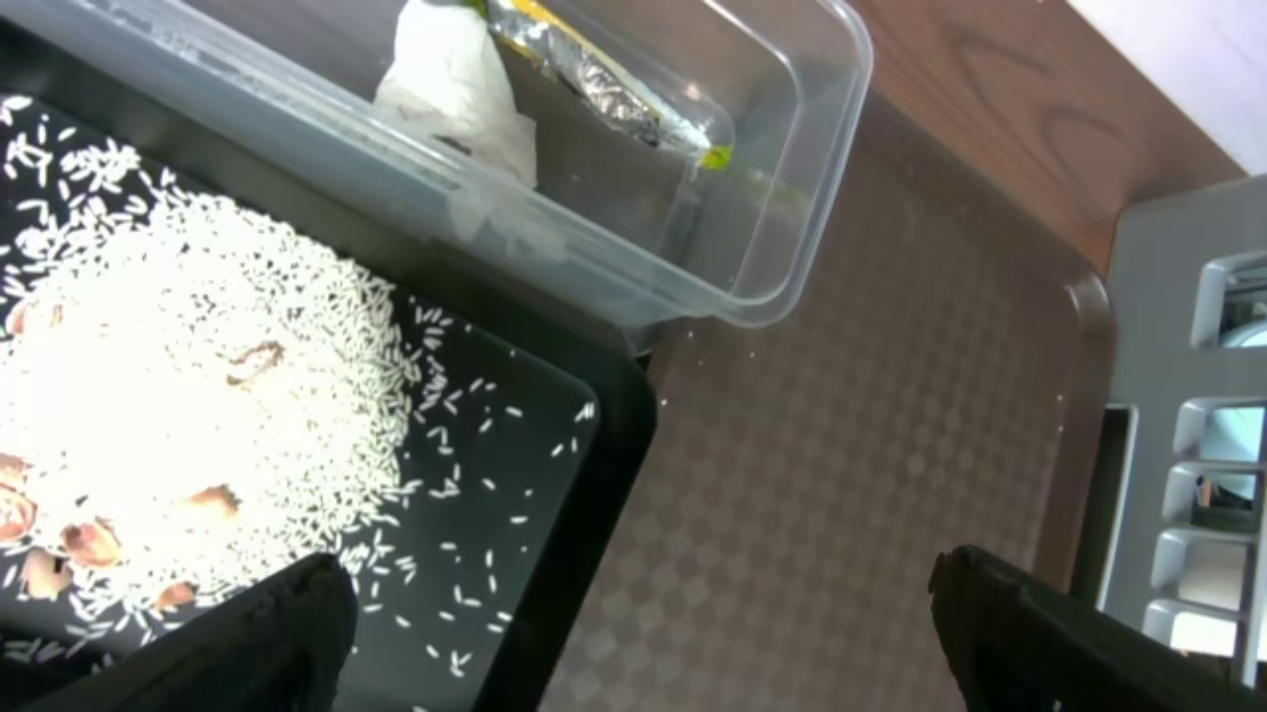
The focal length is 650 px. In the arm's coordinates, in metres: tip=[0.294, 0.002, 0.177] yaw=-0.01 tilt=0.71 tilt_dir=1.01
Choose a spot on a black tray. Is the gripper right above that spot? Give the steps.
Black tray: pixel (551, 372)
Spot straight below the gripper: (449, 491)
Offset right in the image ~ 0.040 m
Offset up in the image ~ 0.050 m
Image right, in the arm's axes = (cos(yaw), sin(yaw)) = (cos(-0.01), sin(-0.01)) = (1.000, -0.010)
Image up, in the arm's axes = (-sin(yaw), cos(yaw)) = (0.010, 1.000)
Move = offset right * image right + offset up * image up = 0.040 * (1.000, -0.010) + 0.050 * (0.010, 1.000) = (0.041, 0.050) m
New position = tip + move = (0.294, 0.002) + (0.041, 0.050) = (0.335, 0.052) m
Distance to move = sqrt(0.041**2 + 0.050**2) = 0.065 m
Lined up (within 0.02 m)? 0.065 >= 0.02, so no
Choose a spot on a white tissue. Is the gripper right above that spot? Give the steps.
White tissue: pixel (446, 91)
Spot straight below the gripper: (449, 491)
Offset right in the image ~ -0.014 m
Offset up in the image ~ 0.155 m
Image right, in the arm's axes = (cos(yaw), sin(yaw)) = (cos(-0.01), sin(-0.01)) = (1.000, -0.010)
Image up, in the arm's axes = (-sin(yaw), cos(yaw)) = (0.010, 1.000)
Move = offset right * image right + offset up * image up = -0.014 * (1.000, -0.010) + 0.155 * (0.010, 1.000) = (-0.012, 0.155) m
New position = tip + move = (0.294, 0.002) + (-0.012, 0.155) = (0.282, 0.157) m
Distance to move = sqrt((-0.012)**2 + 0.155**2) = 0.155 m
Lined up (within 0.02 m)? 0.155 >= 0.02, so no
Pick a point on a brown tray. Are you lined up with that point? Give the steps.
Brown tray: pixel (877, 438)
Spot straight below the gripper: (449, 491)
Offset right in the image ~ 0.228 m
Offset up in the image ~ 0.024 m
Image right, in the arm's axes = (cos(yaw), sin(yaw)) = (cos(-0.01), sin(-0.01)) = (1.000, -0.010)
Image up, in the arm's axes = (-sin(yaw), cos(yaw)) = (0.010, 1.000)
Move = offset right * image right + offset up * image up = 0.228 * (1.000, -0.010) + 0.024 * (0.010, 1.000) = (0.228, 0.022) m
New position = tip + move = (0.294, 0.002) + (0.228, 0.022) = (0.522, 0.024) m
Distance to move = sqrt(0.228**2 + 0.022**2) = 0.229 m
Lined up (within 0.02 m)? 0.229 >= 0.02, so no
